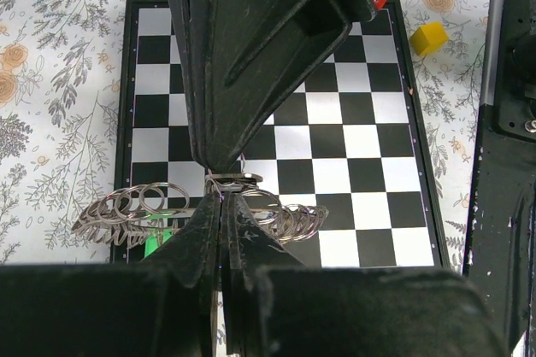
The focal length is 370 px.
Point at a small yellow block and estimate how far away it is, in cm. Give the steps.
Location: (430, 37)
Endpoints: (421, 25), (434, 51)
Span in the image = sqrt((434 - 421)^2 + (51 - 25)^2) = 29 px
Actual span: about 3.3 cm
Distance from the camera = focal length * actual span / span in the image = 370 * 3.3 / 29 = 42.1 cm
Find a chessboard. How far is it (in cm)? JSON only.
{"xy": [337, 152], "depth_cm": 37.0}
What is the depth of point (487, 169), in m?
0.391
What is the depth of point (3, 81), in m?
0.401
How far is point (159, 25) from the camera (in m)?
0.405
